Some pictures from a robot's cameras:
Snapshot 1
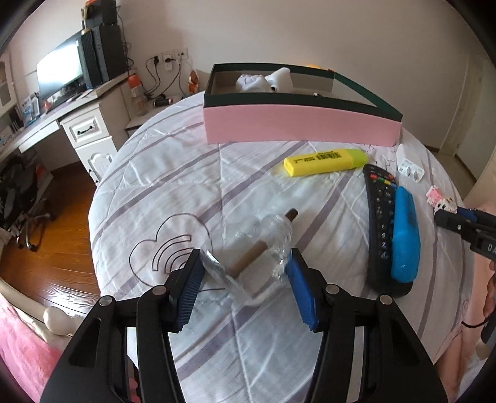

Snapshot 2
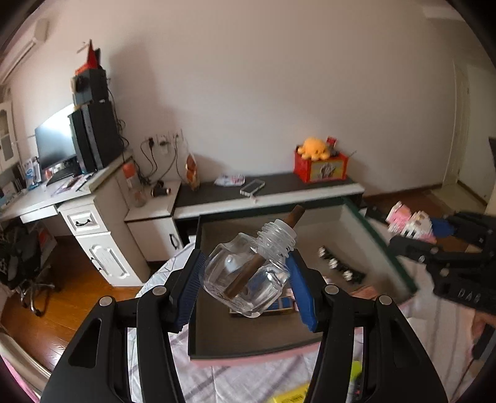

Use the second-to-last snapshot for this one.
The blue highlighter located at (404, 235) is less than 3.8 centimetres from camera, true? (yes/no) no
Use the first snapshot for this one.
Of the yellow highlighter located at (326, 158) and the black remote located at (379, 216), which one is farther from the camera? the yellow highlighter
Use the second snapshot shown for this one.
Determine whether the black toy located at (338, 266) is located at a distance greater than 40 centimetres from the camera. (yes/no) no
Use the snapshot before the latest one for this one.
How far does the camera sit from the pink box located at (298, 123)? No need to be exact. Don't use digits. twenty centimetres
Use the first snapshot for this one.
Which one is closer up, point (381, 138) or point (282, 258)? point (282, 258)
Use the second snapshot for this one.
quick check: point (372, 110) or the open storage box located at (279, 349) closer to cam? the open storage box located at (279, 349)
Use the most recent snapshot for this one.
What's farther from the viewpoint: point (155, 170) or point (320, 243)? point (155, 170)
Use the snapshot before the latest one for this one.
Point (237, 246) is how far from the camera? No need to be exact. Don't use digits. twelve centimetres
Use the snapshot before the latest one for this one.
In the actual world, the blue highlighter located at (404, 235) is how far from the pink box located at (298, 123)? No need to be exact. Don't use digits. sixteen centimetres
